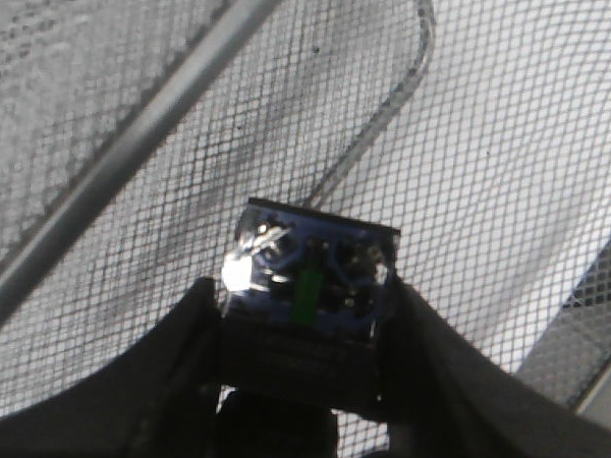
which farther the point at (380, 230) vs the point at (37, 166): the point at (37, 166)
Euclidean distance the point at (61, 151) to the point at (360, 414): 9.8 centimetres
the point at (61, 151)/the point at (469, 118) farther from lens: the point at (469, 118)
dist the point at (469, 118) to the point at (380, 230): 15.5 centimetres
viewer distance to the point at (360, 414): 11.2 centimetres
